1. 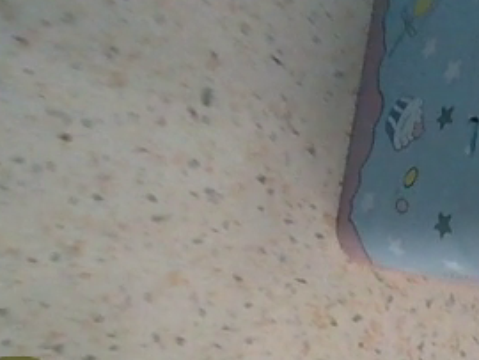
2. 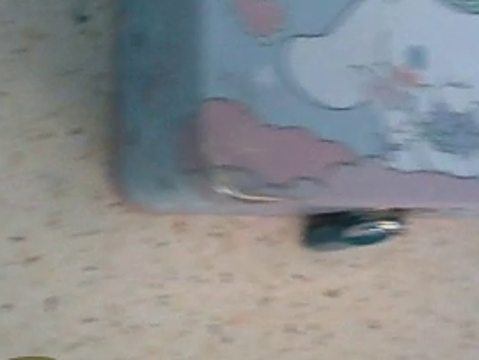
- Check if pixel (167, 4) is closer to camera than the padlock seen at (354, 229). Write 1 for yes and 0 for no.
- 1
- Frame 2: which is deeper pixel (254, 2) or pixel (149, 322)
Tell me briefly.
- Farther: pixel (149, 322)
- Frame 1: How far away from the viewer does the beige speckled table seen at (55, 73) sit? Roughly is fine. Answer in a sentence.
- The depth is 19 cm.
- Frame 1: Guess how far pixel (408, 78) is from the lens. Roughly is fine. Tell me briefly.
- Looks like 20 cm.
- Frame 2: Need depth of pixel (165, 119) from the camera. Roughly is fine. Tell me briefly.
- Maybe 19 cm.
